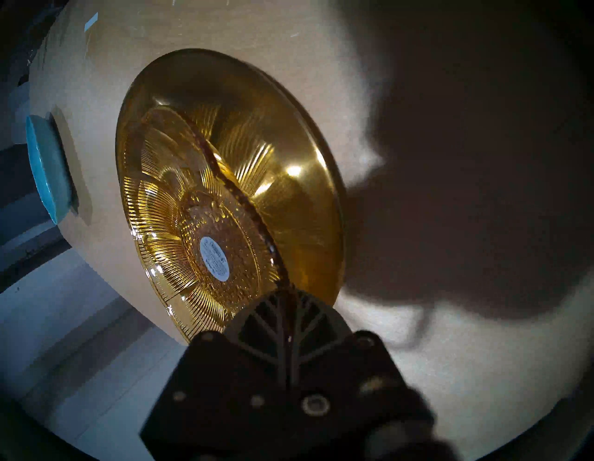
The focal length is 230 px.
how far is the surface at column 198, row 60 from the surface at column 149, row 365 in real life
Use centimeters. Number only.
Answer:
192.8
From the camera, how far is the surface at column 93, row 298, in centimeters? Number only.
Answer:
165.7
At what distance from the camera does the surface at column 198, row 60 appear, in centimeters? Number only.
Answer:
11.4
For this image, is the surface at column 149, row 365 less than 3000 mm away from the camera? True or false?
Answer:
True
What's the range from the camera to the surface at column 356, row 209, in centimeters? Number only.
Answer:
12.3
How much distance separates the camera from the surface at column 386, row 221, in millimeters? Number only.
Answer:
118
